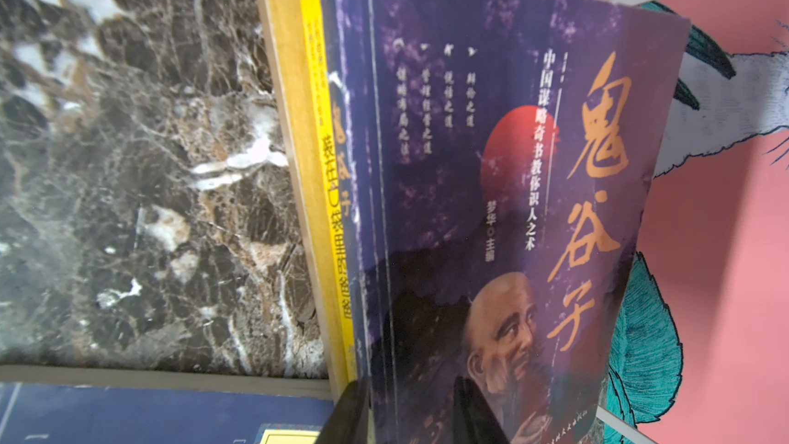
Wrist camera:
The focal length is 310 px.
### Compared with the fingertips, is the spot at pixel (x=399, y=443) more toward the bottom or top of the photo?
bottom

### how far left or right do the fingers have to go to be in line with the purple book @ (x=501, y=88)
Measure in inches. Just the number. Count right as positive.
1.2

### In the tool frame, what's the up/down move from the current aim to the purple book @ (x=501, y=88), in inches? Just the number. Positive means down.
-3.1

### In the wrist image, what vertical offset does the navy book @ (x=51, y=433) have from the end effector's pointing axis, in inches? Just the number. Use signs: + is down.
0.5

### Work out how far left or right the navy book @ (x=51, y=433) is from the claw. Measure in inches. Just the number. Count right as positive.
-4.4

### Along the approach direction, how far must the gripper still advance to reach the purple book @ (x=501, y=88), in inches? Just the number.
1.6

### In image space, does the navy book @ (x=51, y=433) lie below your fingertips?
yes

